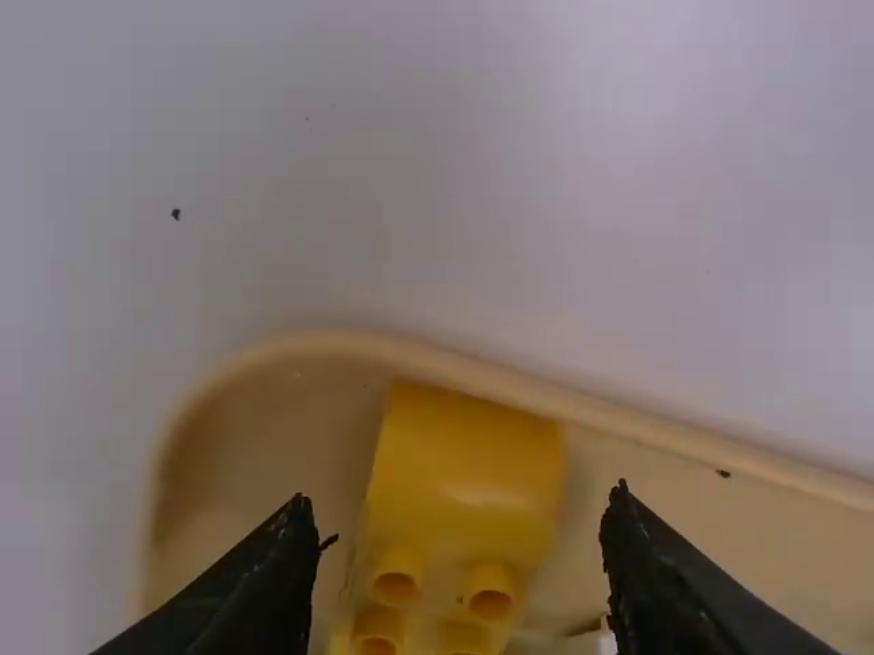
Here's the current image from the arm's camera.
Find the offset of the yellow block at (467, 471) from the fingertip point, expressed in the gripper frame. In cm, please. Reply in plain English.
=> Relative to the jaws and in their own frame, the yellow block at (467, 471) is 0.2 centimetres right, 1.7 centimetres up and 0.6 centimetres back.
